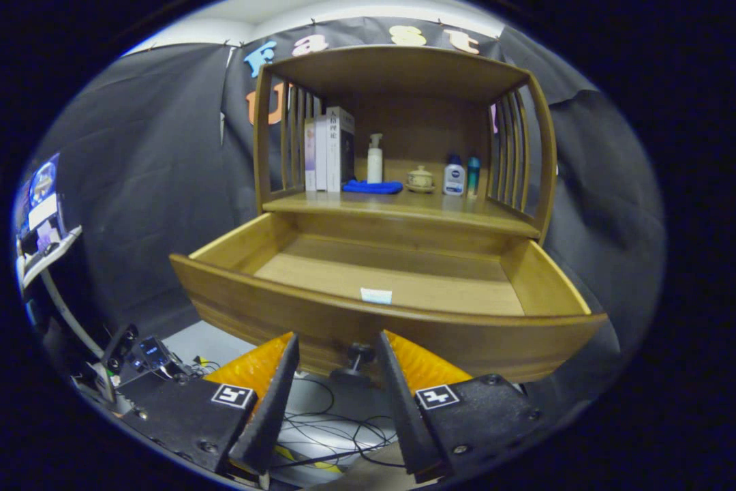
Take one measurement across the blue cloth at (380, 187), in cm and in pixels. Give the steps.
Actual size ≈ 15.7 cm
Opposite edges: (343, 186), (402, 188)
Size in pixels = √((402 - 343)² + (188 - 186)²) = 59 px
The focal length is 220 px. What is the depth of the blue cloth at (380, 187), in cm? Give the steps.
Distance from the camera = focal length × actual size / size in pixels = 220 × 15.7 / 59 = 58.5 cm
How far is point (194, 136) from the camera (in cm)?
77.7
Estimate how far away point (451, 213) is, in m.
0.355
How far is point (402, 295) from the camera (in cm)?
33.2
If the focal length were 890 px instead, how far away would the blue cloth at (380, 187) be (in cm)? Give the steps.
Distance from the camera = focal length × actual size / size in pixels = 890 × 15.7 / 59 = 236.8 cm
